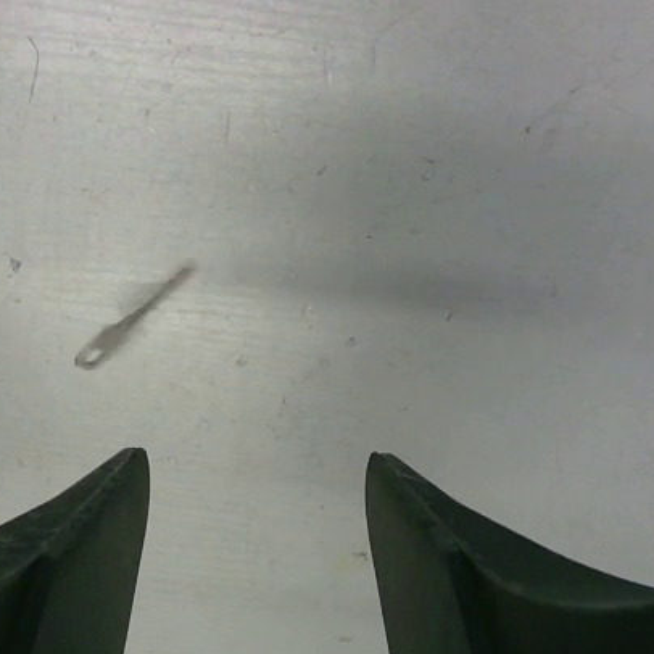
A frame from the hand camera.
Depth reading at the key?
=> 24.7 centimetres
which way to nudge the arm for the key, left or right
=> left
